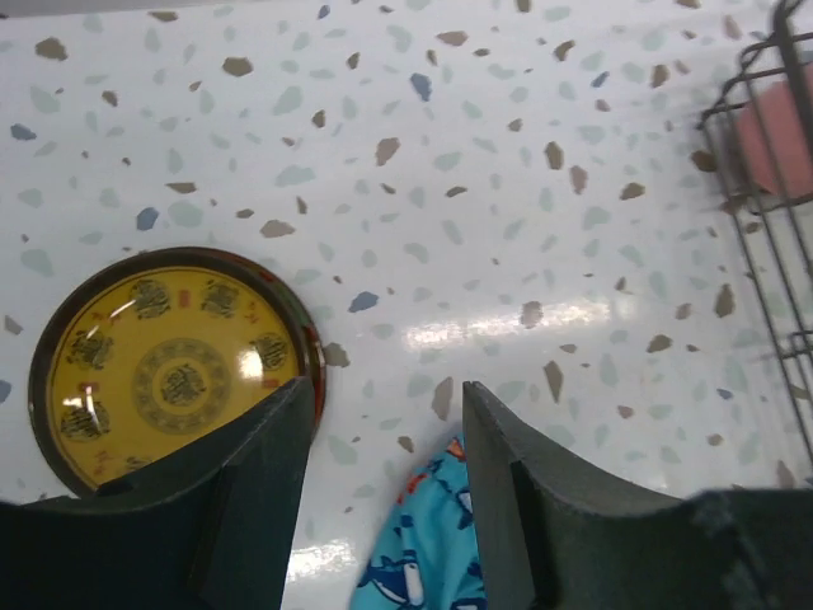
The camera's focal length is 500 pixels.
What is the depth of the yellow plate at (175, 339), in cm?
27.4
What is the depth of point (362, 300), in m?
0.32
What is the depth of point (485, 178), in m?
0.34
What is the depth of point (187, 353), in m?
0.29
